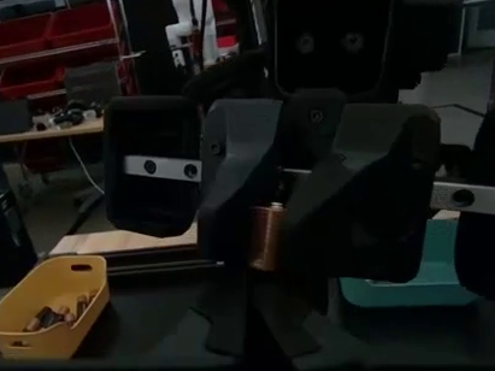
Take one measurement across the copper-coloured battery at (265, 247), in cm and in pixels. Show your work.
True size ≈ 1.6 cm
Edge pixels: (264, 271), (269, 205)
Size in pixels = sqrt((269 - 264)^2 + (271 - 205)^2) = 66 px
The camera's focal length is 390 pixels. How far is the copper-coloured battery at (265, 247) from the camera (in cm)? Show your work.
Distance = focal length * true size / size in pixels = 390 * 1.6 / 66 = 9.5 cm
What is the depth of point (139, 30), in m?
3.479
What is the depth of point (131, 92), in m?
3.538
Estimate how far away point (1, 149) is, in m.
3.535
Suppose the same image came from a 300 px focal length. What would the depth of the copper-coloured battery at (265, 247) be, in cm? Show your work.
Distance = focal length * true size / size in pixels = 300 * 1.6 / 66 = 7.3 cm
